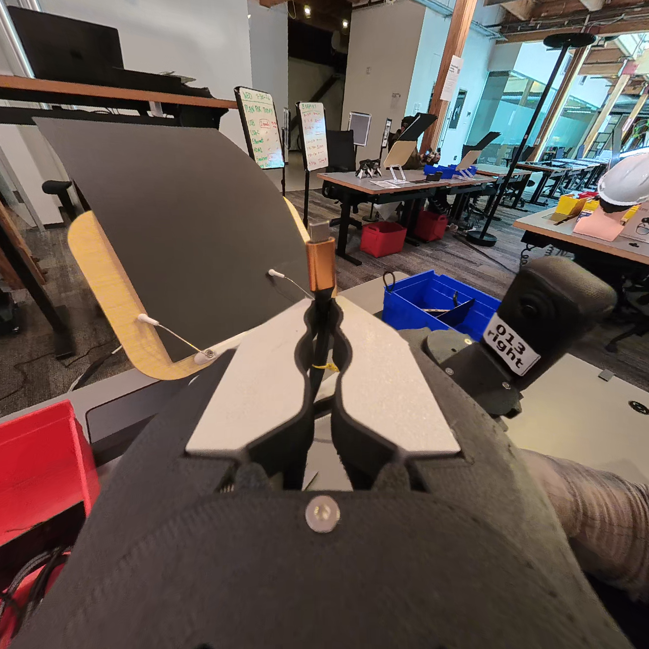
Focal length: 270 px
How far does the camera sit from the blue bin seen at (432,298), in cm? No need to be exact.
It's about 82 centimetres away.
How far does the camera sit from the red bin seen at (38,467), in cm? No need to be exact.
It's about 38 centimetres away.
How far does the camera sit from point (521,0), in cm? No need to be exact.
It's about 481 centimetres away.
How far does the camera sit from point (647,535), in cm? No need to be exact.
It's about 26 centimetres away.
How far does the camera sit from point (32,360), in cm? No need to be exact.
It's about 147 centimetres away.
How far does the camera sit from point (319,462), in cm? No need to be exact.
It's about 43 centimetres away.
